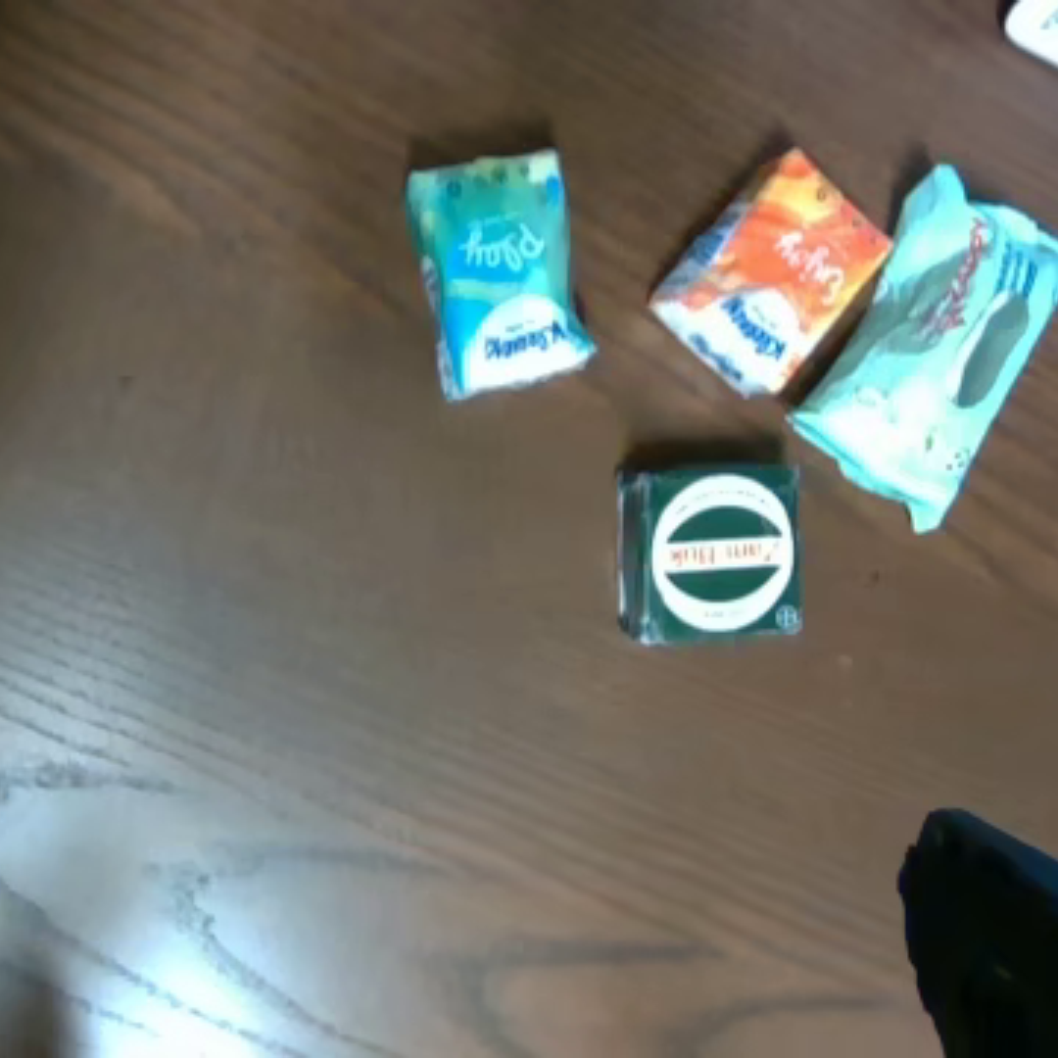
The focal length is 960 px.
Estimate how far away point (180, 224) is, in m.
0.326
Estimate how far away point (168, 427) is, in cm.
32.9
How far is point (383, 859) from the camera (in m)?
0.353
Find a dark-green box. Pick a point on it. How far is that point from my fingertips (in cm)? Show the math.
Where the fingertips would meet: pixel (428, 868), depth ≈ 9.5 cm
Dark-green box: pixel (706, 515), depth ≈ 34.0 cm
Ahead = object depth - fingertip depth = 34.0 - 9.5 = 24.5 cm
Right of the fingertips ≈ 9.7 cm
Down from the fingertips ≈ -3.9 cm
Total distance = sqrt(ahead^2 + right^2 + down^2) = sqrt(24.5^2 + 9.7^2 + (-3.9)^2) = 26.6 cm
